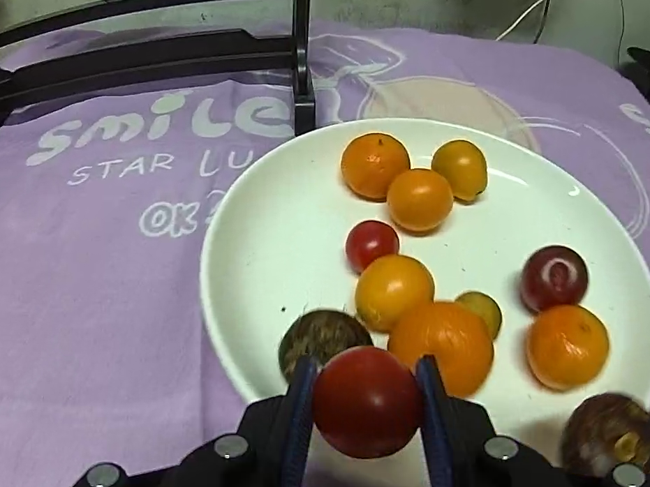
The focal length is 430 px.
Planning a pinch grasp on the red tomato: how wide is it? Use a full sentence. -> The breadth of the red tomato is about 0.030 m.
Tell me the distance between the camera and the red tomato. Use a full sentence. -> The red tomato has a depth from the camera of 0.102 m.
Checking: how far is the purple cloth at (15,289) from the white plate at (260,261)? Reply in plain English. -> Straight-line distance, the purple cloth to the white plate: 0.161 m.
